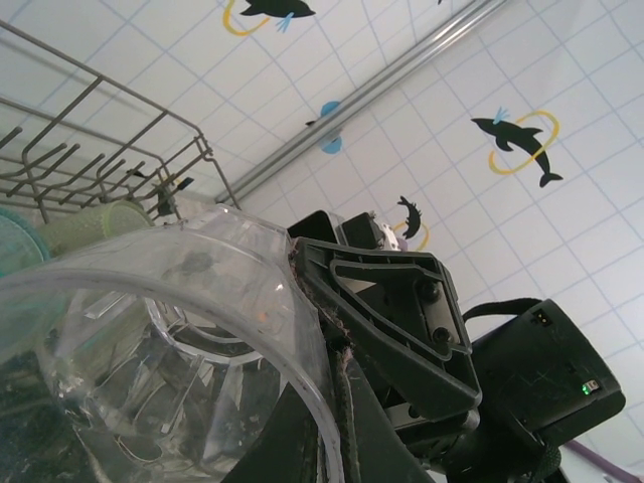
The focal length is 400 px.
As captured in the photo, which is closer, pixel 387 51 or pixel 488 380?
pixel 488 380

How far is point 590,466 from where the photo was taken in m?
0.268

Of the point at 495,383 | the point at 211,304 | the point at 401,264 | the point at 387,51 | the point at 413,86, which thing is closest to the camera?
the point at 211,304

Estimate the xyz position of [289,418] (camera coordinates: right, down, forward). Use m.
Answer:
(-0.005, 0.029, 0.065)

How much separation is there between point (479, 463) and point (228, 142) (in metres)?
0.647

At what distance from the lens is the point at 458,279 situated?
0.734 meters

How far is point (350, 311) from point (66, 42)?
47.5 centimetres

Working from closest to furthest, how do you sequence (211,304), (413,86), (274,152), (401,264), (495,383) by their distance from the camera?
(211,304)
(401,264)
(495,383)
(413,86)
(274,152)

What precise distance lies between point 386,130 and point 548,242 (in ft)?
1.205

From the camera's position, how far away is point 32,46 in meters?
0.405

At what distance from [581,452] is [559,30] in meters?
0.726

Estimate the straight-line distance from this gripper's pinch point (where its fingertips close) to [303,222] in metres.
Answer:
0.145

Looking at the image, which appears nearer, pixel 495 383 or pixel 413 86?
pixel 495 383

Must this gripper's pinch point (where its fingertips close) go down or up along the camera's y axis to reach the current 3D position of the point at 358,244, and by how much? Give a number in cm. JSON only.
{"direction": "up", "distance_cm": 3.3}

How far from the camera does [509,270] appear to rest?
2.322 ft

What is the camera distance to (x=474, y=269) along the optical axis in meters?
0.727

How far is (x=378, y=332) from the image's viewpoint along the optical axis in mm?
121

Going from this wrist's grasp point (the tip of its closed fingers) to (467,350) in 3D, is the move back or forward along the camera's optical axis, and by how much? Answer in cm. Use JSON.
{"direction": "forward", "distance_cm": 4.4}

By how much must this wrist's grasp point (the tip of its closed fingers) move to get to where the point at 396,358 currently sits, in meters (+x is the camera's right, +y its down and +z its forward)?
(0.022, 0.003, 0.027)

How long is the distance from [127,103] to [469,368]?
0.555 metres

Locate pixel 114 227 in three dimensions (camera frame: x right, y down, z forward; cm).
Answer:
(-14.8, -1.1, 28.1)

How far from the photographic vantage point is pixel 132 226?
30.0cm

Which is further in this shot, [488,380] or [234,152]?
[234,152]

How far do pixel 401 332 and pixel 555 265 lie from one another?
2.229 feet

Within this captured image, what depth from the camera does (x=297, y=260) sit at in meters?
0.116

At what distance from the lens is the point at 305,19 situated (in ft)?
1.847

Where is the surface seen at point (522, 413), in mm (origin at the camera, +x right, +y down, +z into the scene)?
(105, 88, 203)
